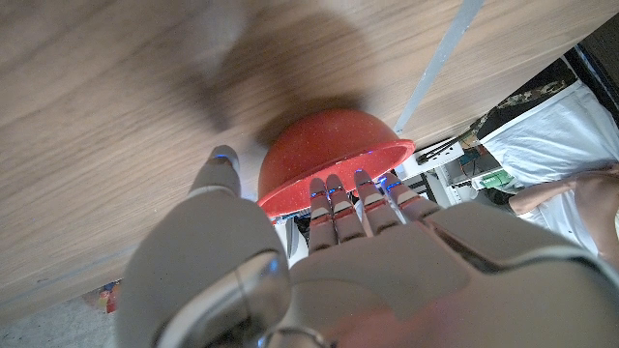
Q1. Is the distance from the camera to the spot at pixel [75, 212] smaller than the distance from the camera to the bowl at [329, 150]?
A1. no

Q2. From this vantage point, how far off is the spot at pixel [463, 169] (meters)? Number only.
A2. 1.950

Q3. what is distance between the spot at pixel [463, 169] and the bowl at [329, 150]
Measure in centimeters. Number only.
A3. 227.9

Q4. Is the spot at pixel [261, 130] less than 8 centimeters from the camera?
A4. no

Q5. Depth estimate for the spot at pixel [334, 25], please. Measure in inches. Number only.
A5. 4.4

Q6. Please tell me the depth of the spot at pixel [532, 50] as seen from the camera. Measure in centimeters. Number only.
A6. 22.8

